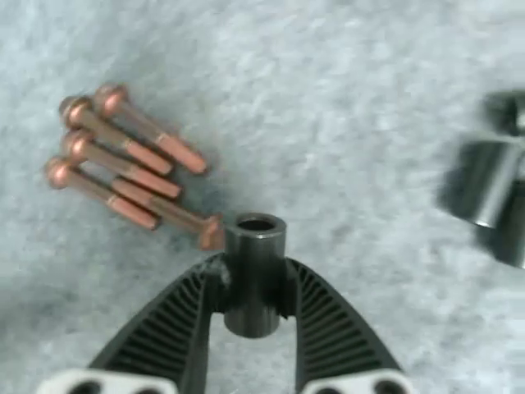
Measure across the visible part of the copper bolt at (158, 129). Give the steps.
Actual span ≈ 6.8 cm
Edges: (97, 91), (200, 155)
Apparent span = sqrt((200 - 97)^2 + (155 - 91)^2) = 121 px
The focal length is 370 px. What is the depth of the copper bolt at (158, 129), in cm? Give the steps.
Depth = focal length * actual span / apparent span = 370 * 6.8 / 121 = 20.8 cm
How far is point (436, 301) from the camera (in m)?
0.17
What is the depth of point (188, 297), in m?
0.10
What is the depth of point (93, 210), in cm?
21.5
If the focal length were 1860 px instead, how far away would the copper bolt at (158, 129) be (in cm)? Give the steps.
Depth = focal length * actual span / apparent span = 1860 * 6.8 / 121 = 104.5 cm
